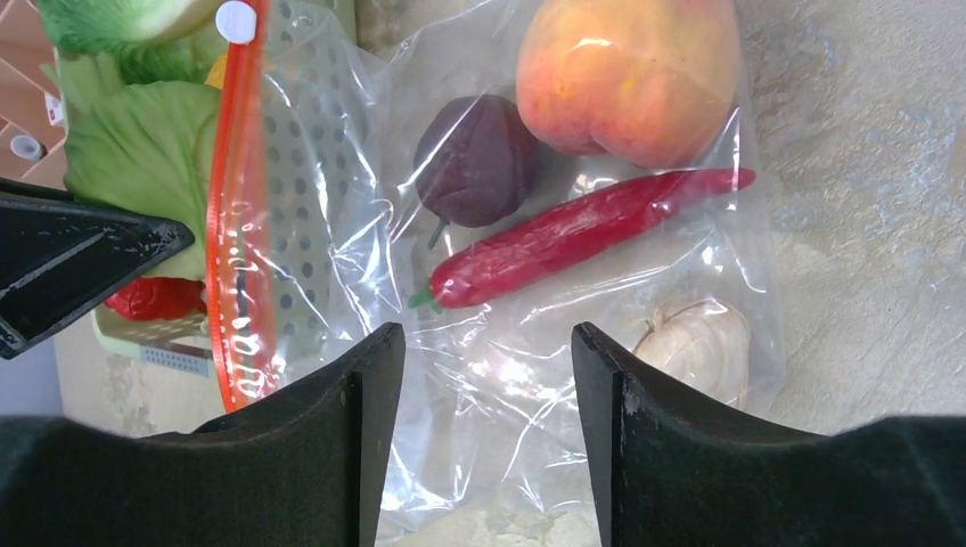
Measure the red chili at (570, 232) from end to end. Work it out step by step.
Physical size ≈ 16.3 cm
Edges: (409, 304), (716, 169)
Size in pixels = √((716 - 409)² + (304 - 169)²) = 335 px
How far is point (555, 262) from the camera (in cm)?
22.4
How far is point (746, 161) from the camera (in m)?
0.198
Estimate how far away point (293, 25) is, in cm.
20.0
